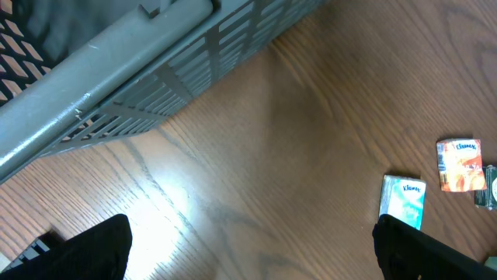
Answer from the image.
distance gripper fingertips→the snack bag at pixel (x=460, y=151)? 396 mm.
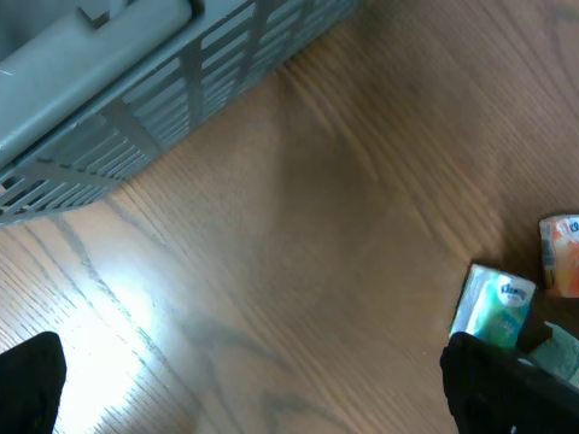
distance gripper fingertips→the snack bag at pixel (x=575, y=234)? 396 mm.
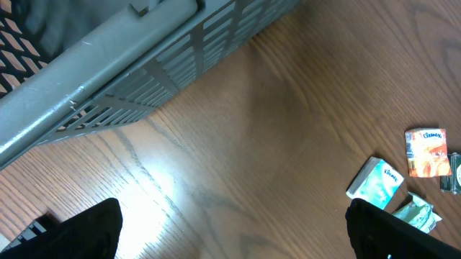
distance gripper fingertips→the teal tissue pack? 332 mm.
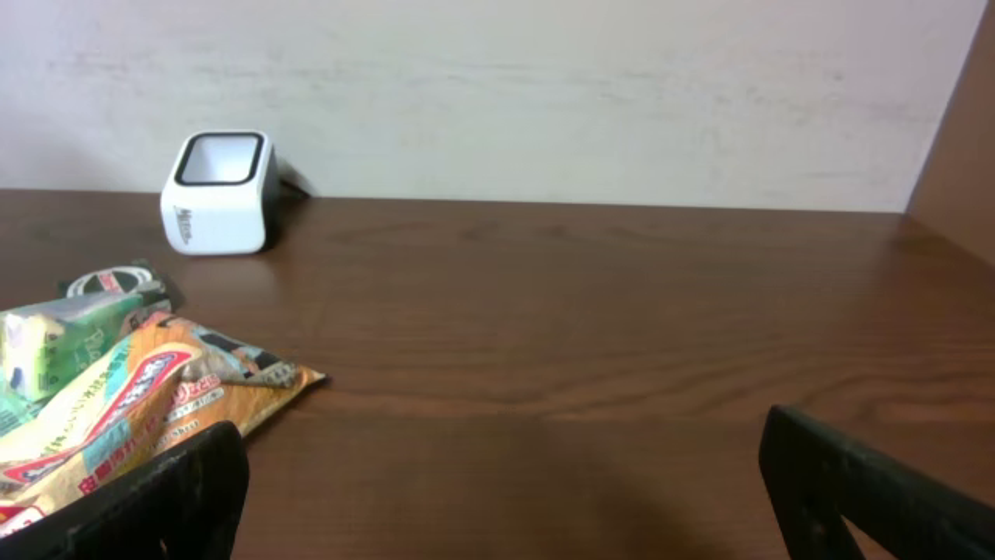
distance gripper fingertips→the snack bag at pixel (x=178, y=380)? 256 mm.
